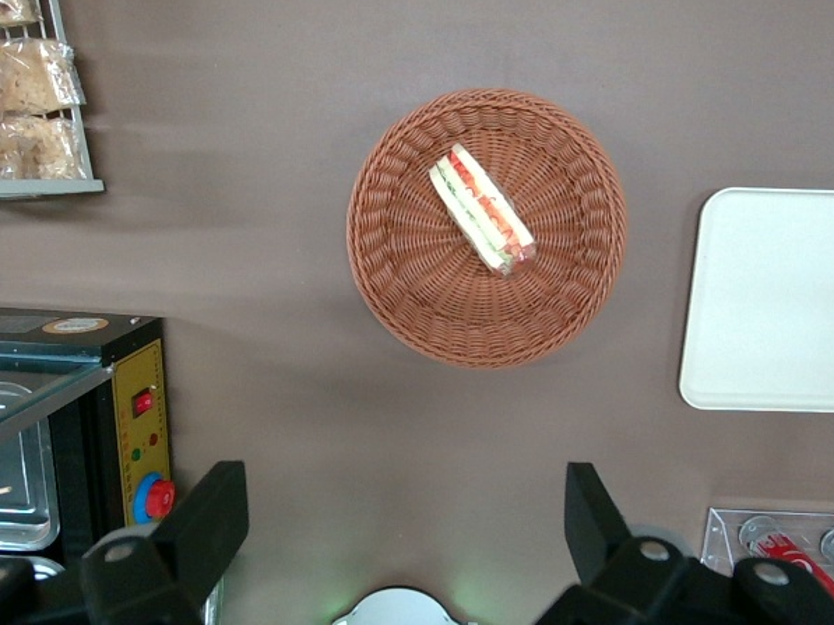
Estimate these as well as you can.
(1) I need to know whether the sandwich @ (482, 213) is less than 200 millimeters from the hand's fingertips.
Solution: No
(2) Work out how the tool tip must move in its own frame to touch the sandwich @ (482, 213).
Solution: Right: 45 millimeters, up: 72 millimeters and forward: 375 millimeters
